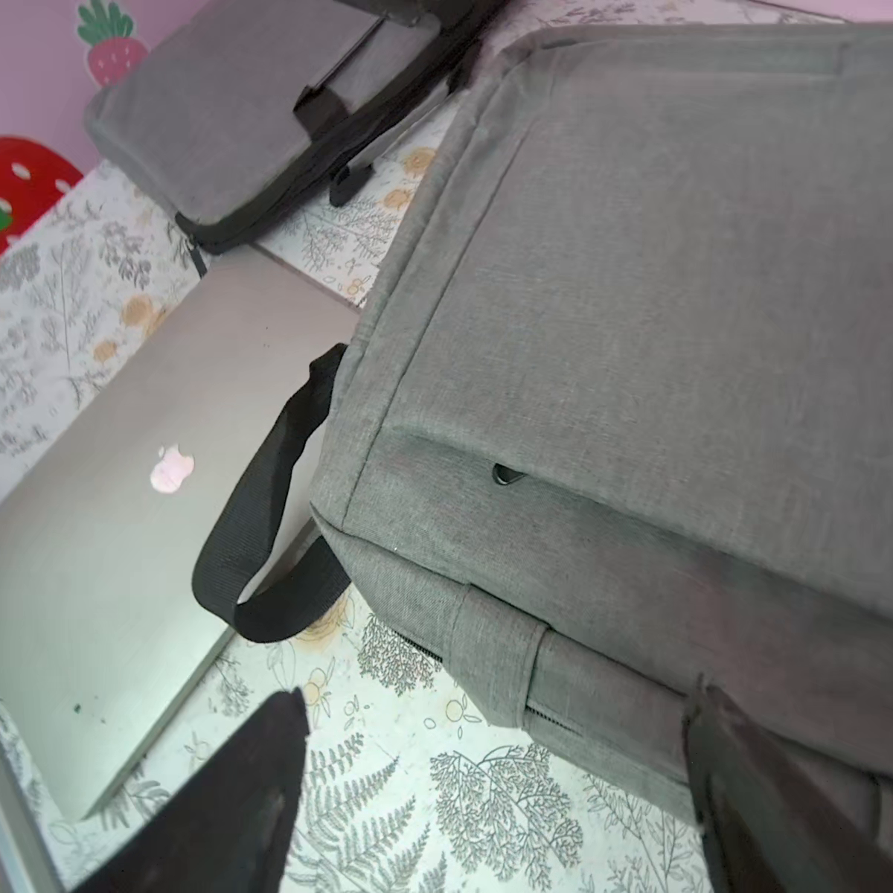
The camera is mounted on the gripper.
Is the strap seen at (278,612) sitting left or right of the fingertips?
left
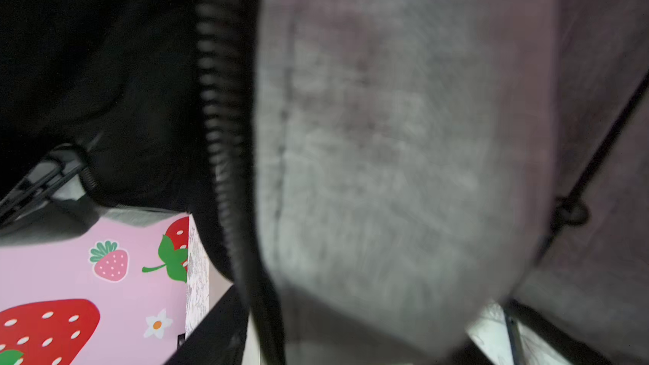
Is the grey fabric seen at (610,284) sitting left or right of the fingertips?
right
